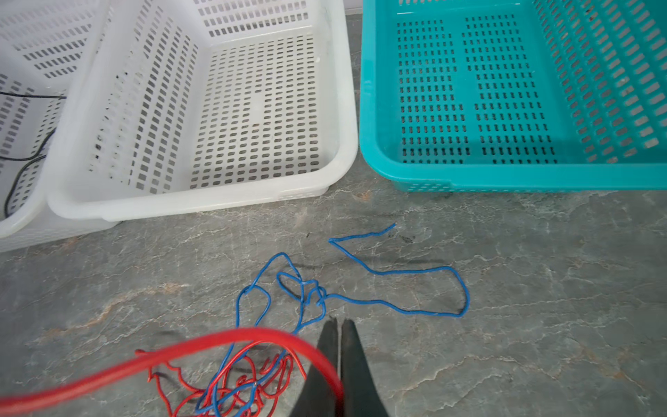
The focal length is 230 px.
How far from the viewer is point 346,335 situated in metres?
0.081

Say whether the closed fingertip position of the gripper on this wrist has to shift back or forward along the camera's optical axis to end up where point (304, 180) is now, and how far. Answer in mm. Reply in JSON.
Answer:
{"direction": "forward", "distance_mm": 75}

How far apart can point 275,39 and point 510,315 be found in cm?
45.6

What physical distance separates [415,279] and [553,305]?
123 millimetres

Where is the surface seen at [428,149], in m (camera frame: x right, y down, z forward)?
(0.109, -0.057, 0.281)

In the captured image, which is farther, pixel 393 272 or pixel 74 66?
pixel 74 66

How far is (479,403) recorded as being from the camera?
197 millimetres

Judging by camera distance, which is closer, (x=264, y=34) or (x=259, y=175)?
(x=259, y=175)

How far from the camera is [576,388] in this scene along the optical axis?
0.193 m

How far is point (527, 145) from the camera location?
0.874 feet

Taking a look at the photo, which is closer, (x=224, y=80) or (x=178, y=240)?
(x=178, y=240)

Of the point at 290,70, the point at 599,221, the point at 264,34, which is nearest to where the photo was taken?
the point at 599,221

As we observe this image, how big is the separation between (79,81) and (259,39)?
0.235 meters

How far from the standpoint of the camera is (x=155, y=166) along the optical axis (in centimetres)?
27.4

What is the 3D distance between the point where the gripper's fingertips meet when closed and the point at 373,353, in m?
0.153

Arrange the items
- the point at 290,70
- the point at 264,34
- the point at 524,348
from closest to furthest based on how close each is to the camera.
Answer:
the point at 524,348, the point at 290,70, the point at 264,34

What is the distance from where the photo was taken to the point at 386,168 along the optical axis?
0.538 feet

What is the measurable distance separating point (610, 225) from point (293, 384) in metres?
0.341

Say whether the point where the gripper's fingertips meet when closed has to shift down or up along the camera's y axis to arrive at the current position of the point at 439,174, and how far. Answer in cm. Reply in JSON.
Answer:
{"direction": "up", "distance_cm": 6.7}

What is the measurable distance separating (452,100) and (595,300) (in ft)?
0.783

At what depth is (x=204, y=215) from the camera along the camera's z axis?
28.9 cm

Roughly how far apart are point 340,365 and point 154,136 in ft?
1.078

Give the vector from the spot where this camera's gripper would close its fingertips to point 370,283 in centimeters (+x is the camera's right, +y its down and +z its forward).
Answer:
(3.5, 2.9, 14.5)

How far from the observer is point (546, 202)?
0.246m

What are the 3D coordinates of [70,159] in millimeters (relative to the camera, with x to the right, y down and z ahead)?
(-236, -34, 207)

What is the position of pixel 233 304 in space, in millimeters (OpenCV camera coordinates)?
(-110, 104, 248)

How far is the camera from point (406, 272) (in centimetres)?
23.8
